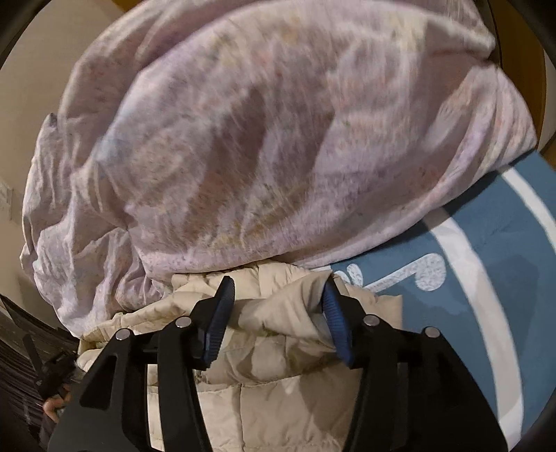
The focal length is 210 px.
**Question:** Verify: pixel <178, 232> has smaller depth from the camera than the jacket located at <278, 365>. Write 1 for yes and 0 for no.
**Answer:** 0

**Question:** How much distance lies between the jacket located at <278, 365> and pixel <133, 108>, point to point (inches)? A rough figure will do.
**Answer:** 8 inches

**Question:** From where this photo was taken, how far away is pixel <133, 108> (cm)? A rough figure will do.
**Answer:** 11 centimeters

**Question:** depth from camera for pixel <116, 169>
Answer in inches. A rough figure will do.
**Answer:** 5 inches

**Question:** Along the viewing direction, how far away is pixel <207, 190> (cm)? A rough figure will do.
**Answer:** 15 centimeters

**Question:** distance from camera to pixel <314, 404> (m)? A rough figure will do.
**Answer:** 0.11 meters

